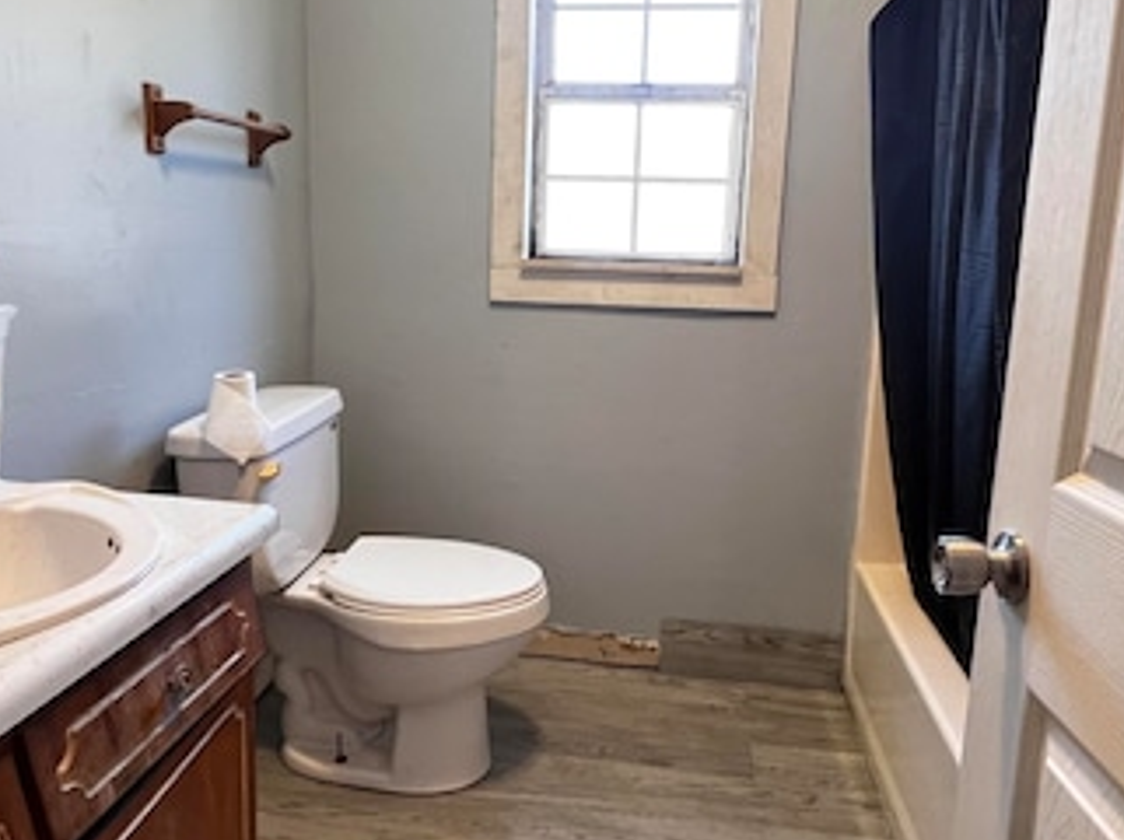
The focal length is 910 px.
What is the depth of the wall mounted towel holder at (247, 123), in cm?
164.1
